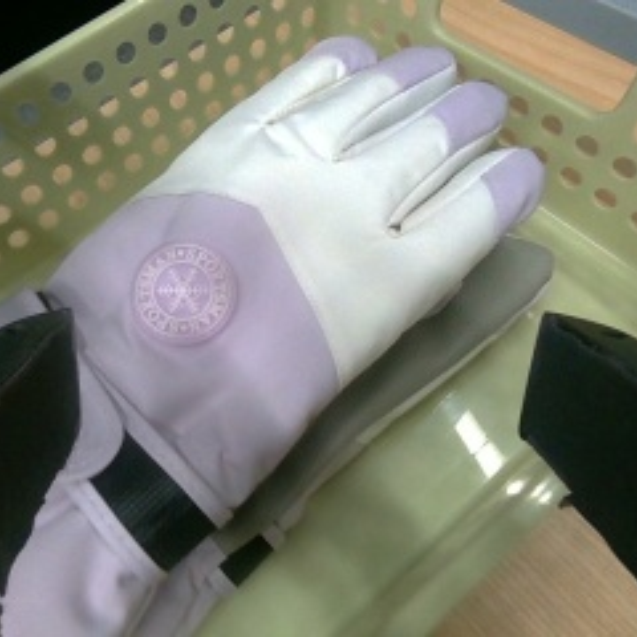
Prompt: If someone meant to list the round embossed badge located at 184,282 and the glove located at 317,224 from right to left but mistakenly went left to right, which would they name first, the round embossed badge located at 184,282 or the glove located at 317,224?
Response: the round embossed badge

Prompt: If the glove located at 317,224 is tapped gently on its right side as the camera sees it, so it shifts a bit, are the round embossed badge located at 184,282 and the glove located at 317,224 closer together or further apart afterwards?
Response: closer together

